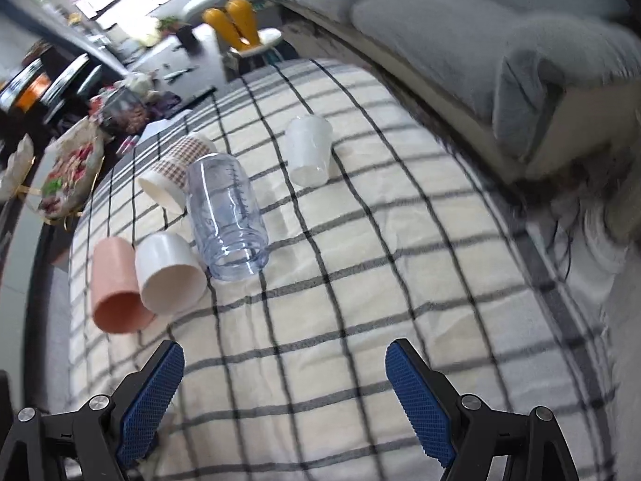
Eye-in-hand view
> If I put my fingers on the right side of the small white cup seen at (309, 150), from the camera's view, are they between the small white cup seen at (309, 150) and the pink cup seen at (115, 288)?
no
> Scanning the picture left to right like English text, which would you reach first, the checked-sleeve paper cup seen at (178, 168) or the small white cup seen at (309, 150)?
the checked-sleeve paper cup
> If a hook dragged the pink cup seen at (115, 288) horizontally until it reached the nearer side edge of the picture, would it move right or left?
left
> Is the checked-sleeve paper cup seen at (178, 168) closer to the image's left edge than to its right edge?
yes
